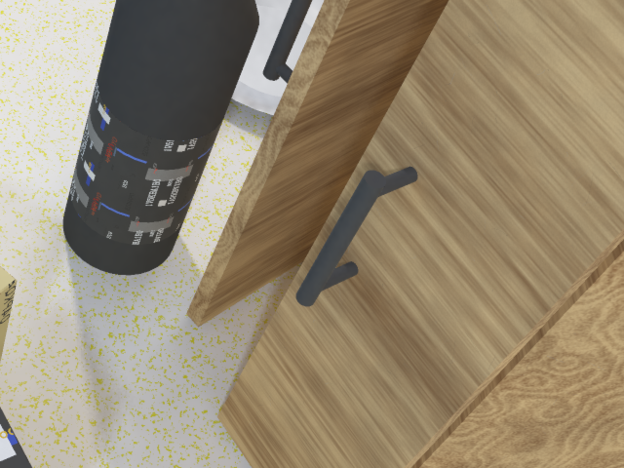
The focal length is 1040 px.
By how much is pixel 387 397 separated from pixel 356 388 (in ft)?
0.09

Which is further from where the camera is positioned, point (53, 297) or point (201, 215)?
point (201, 215)

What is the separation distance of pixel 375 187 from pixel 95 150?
0.955 ft

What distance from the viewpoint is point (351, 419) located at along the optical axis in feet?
2.00

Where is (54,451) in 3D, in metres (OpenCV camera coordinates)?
(-0.170, 0.143, 0.684)

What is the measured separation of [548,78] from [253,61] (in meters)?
0.58

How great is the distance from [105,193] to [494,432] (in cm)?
31.8

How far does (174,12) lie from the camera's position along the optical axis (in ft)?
1.98

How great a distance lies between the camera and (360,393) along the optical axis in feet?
1.94

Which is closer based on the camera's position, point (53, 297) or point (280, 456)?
point (280, 456)

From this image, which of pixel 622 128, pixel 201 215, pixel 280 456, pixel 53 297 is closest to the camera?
pixel 622 128

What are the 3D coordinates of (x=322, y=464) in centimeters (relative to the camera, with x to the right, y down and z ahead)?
(0.6, 14.4, 64.9)

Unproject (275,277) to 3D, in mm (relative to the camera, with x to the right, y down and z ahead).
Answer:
(-29, 34, 824)

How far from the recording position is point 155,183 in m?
0.70

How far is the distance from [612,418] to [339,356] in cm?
15.4

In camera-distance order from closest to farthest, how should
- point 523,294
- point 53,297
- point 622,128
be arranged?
point 622,128, point 523,294, point 53,297

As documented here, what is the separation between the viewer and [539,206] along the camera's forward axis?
1.464 ft

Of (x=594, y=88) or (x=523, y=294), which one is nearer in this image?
(x=594, y=88)

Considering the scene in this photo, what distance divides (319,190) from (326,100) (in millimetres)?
129

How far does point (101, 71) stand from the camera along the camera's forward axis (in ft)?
2.19

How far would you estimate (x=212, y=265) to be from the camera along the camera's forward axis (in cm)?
72.8

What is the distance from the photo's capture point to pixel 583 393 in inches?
21.09

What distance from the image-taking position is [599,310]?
1.549 feet
